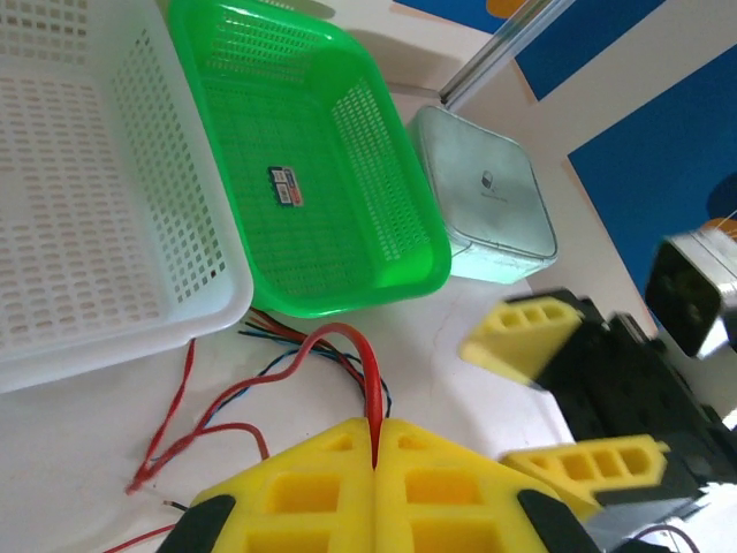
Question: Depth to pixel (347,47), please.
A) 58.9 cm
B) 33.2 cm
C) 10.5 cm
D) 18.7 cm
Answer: A

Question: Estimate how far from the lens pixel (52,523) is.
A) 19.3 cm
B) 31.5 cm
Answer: B

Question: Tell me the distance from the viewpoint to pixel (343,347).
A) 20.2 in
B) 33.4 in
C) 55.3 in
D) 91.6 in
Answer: A

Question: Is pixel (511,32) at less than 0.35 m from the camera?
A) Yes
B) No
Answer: B

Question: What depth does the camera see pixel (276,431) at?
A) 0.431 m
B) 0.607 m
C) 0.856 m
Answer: A

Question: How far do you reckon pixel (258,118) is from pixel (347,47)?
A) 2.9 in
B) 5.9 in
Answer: B

